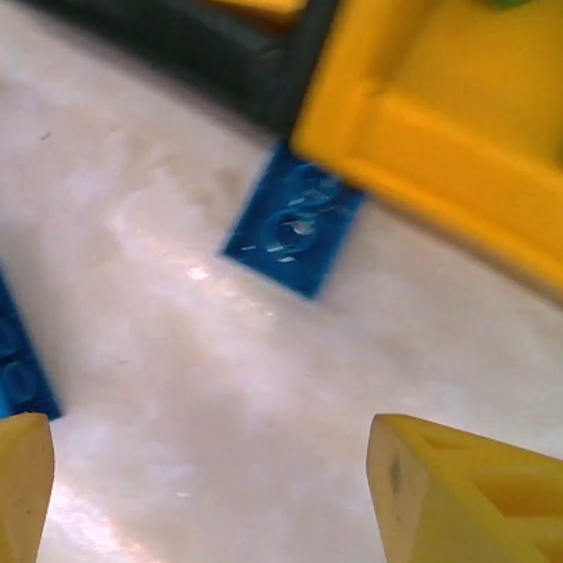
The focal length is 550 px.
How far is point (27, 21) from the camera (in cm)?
21.4
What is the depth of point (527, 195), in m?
0.131
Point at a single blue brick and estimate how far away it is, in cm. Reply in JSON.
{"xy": [298, 234], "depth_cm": 16.2}
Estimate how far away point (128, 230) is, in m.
0.194
